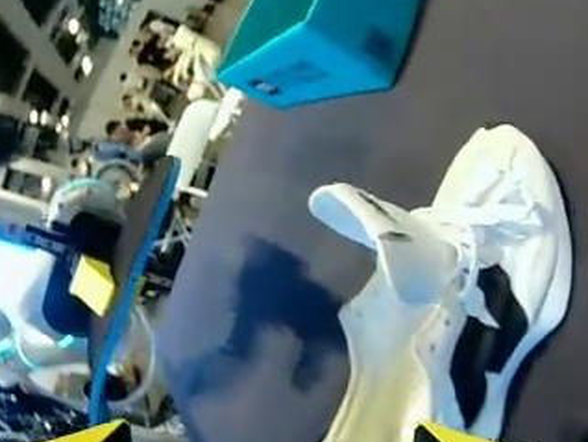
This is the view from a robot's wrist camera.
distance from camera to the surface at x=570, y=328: 20.7cm
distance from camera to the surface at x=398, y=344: 24.8cm
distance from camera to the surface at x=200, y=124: 169.0cm
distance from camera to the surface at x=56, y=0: 542.6cm
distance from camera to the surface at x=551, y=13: 28.4cm
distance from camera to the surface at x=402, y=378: 25.1cm
